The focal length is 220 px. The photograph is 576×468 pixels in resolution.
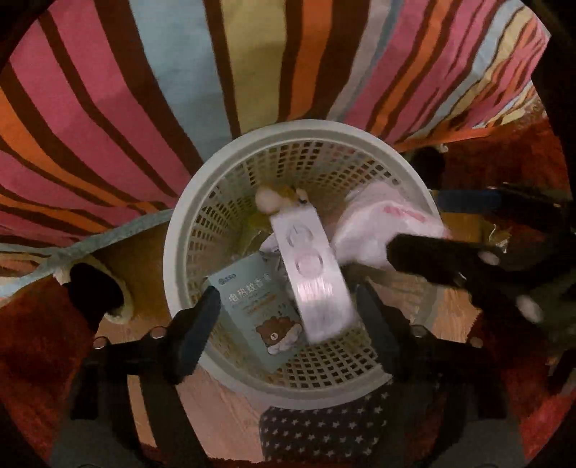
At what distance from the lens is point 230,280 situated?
0.146 metres

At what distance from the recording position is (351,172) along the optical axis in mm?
220

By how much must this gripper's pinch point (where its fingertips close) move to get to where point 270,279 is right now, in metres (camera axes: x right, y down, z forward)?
(-0.013, -0.001, 0.030)

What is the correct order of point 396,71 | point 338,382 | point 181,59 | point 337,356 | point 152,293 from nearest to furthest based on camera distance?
point 181,59 < point 396,71 < point 338,382 < point 337,356 < point 152,293

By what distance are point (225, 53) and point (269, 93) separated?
0.046 meters

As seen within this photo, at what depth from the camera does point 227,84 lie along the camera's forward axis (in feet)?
0.335

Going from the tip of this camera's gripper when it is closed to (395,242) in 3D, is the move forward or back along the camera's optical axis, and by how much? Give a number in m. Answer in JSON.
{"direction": "back", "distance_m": 0.037}

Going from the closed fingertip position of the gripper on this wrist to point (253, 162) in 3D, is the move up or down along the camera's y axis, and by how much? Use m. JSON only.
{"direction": "up", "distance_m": 0.095}

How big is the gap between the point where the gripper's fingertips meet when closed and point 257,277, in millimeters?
34

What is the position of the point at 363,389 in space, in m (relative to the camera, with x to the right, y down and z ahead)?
(0.068, 0.140, 0.153)

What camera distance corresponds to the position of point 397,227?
141 mm

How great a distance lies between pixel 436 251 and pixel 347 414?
206mm

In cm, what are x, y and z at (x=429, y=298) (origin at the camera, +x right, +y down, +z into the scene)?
(13.6, 6.3, 17.6)

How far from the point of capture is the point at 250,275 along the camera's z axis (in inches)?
6.06

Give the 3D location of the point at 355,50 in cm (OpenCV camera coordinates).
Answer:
(4.2, -11.4, 9.8)

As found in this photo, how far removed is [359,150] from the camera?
18.5 centimetres

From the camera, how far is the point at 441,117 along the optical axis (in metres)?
0.212

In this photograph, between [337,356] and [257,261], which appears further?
[337,356]

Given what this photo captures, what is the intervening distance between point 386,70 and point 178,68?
14.1 centimetres

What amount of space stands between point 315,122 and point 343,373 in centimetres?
23.4

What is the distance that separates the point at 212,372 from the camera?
140 millimetres

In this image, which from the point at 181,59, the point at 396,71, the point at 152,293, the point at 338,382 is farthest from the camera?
the point at 152,293

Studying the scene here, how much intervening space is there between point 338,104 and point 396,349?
17.0 cm

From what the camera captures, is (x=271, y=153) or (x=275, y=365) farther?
(x=271, y=153)

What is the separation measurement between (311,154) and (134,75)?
167 mm

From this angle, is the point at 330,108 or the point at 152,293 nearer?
the point at 330,108

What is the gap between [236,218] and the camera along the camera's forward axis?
25.3 centimetres
